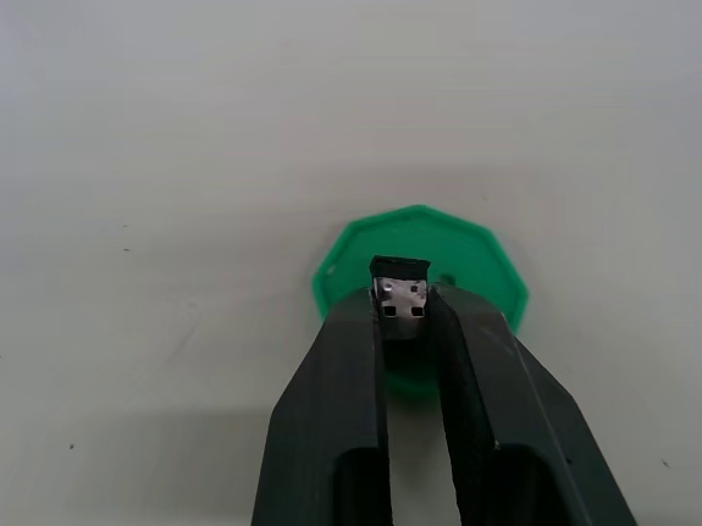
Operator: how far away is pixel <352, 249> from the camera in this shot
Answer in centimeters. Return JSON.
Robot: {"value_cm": 12.5}
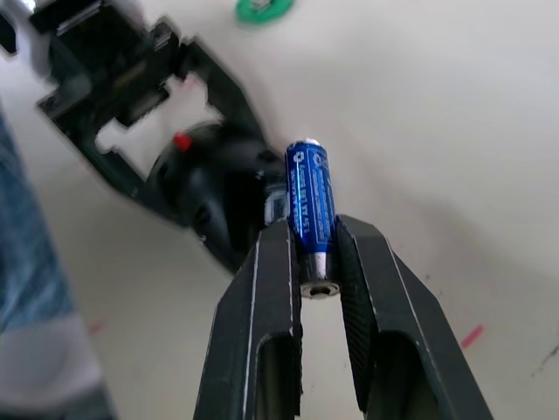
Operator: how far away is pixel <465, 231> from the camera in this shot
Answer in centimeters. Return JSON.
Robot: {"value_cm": 15.3}
